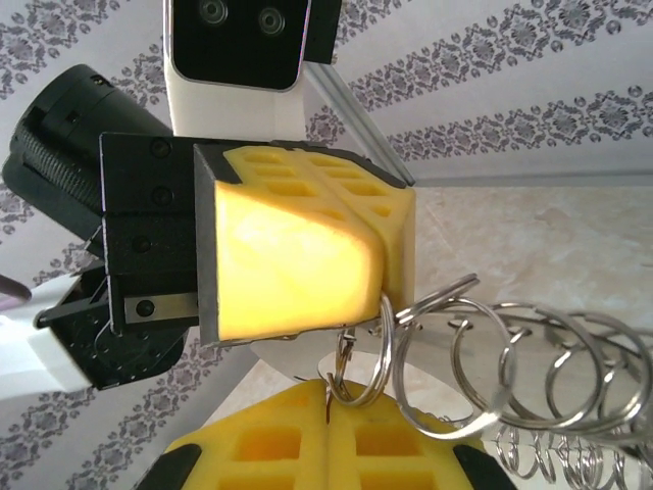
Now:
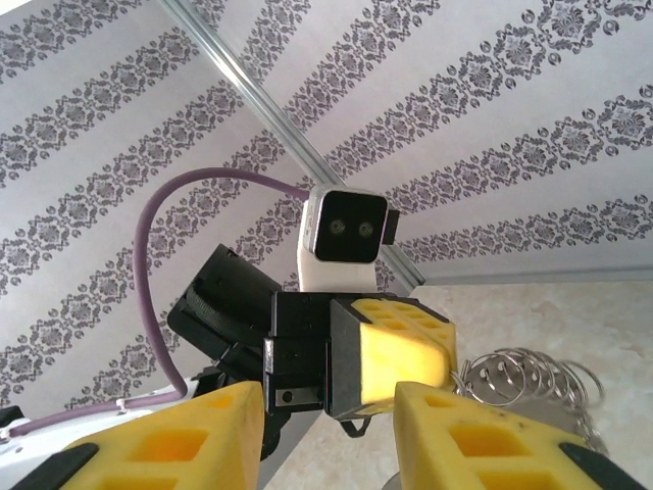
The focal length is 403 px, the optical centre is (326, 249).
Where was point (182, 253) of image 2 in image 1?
hidden
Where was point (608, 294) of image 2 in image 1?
[632, 201]
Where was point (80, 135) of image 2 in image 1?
out of view
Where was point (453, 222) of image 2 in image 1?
[454, 110]
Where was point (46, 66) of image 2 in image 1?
out of view
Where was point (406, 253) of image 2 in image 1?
[396, 149]
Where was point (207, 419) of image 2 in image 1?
on the gripper
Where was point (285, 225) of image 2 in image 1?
hidden
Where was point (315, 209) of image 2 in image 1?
out of view
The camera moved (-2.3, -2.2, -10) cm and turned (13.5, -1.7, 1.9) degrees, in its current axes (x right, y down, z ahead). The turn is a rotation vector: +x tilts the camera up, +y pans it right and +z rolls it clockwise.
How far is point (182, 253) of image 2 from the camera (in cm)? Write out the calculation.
Match in image 1: hidden, so can't triangulate
Depth by eye ≈ 79.2 cm
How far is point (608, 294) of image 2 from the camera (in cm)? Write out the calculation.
Match in image 1: (632, 201)
Lens distortion: small
Without the rotation = (632, 201) rotated by (-13.5, 1.7, -1.9) degrees = (650, 286)
Shift in x = 650 - 608 = 42 px
Pixels from centre = 650 - 326 = 324 px
Depth = (focal length × move right - pixels from centre × move ahead) / shift = (403 × (-2.3) - 324 × (-10)) / 42 = (-926.9 - (-3240)) / 42 = 2313.1 / 42 = 55.1 cm
